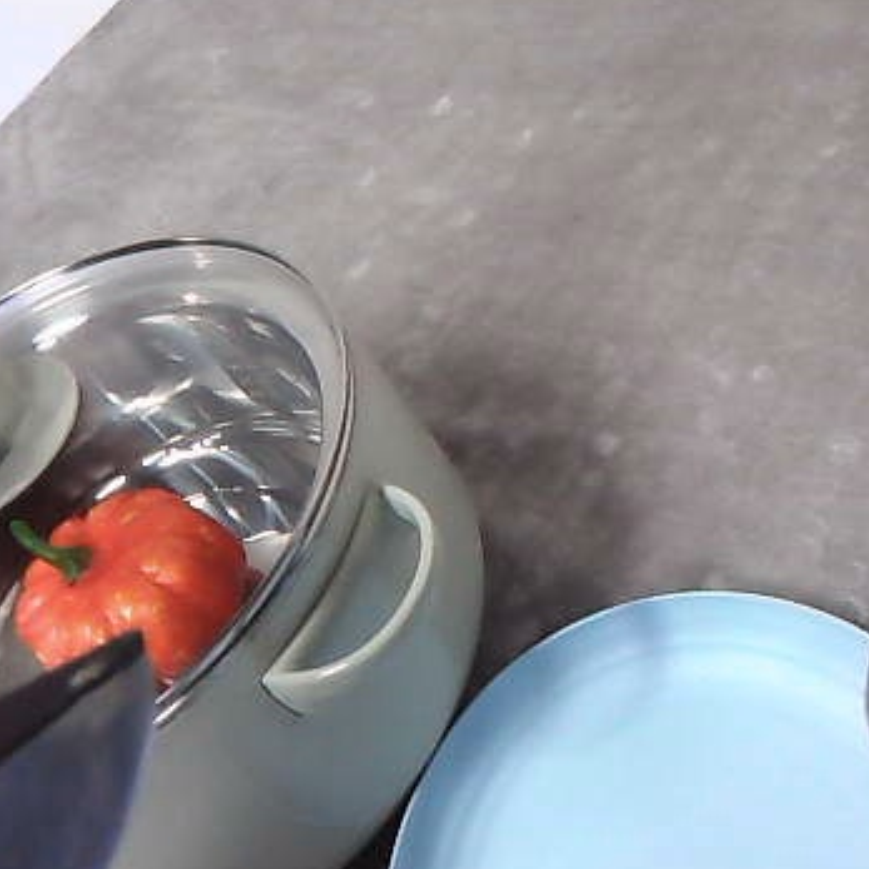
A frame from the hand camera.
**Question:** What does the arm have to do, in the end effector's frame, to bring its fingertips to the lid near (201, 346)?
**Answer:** left: 12.9 cm, down: 6.1 cm and forward: 33.8 cm

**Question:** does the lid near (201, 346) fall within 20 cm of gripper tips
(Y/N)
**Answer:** N

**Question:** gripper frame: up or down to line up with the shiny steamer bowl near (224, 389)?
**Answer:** down

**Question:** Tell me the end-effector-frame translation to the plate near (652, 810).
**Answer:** right: 4.8 cm, down: 18.4 cm and forward: 19.9 cm

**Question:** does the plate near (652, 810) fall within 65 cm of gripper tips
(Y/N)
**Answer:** Y

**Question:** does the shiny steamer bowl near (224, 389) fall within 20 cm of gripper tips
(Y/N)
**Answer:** N

